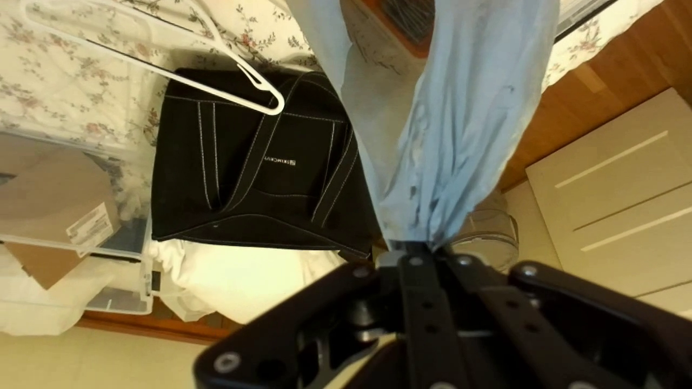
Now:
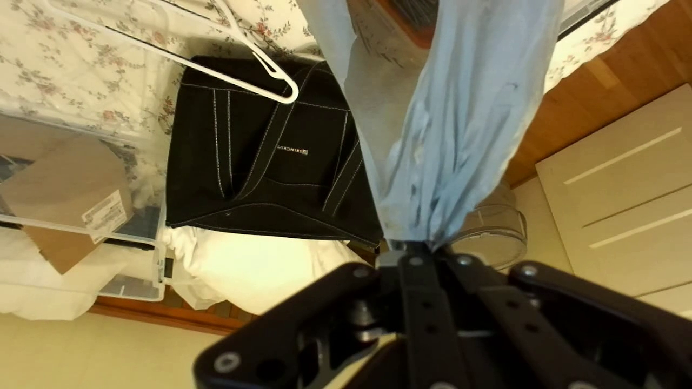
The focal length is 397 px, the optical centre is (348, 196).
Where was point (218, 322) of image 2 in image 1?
[209, 333]
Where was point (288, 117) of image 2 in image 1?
[275, 128]
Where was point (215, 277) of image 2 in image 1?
[204, 289]
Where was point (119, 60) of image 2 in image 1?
[102, 72]
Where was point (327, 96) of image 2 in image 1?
[314, 107]
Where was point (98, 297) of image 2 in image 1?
[85, 311]
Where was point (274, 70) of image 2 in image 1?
[260, 82]
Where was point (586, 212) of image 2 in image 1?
[576, 216]
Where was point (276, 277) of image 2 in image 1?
[266, 288]
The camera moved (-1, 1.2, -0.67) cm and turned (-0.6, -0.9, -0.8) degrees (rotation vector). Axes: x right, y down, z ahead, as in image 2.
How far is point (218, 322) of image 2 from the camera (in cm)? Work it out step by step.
In image 1: (209, 333)
Lens distortion: small
Corrected for the turn = (209, 333) rotated by (0.6, 0.9, 0.8) degrees = (215, 326)
Shift in y = 326 − 322 = 4 px, too small to triangulate
Depth ≈ 164.2 cm
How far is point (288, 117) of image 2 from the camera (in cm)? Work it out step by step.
In image 1: (275, 128)
Lens distortion: small
Corrected for the turn = (275, 128) rotated by (0.6, 0.9, 0.8) degrees = (282, 123)
Shift in x = 282 − 288 = -6 px, too small to triangulate
Depth ≈ 71.6 cm
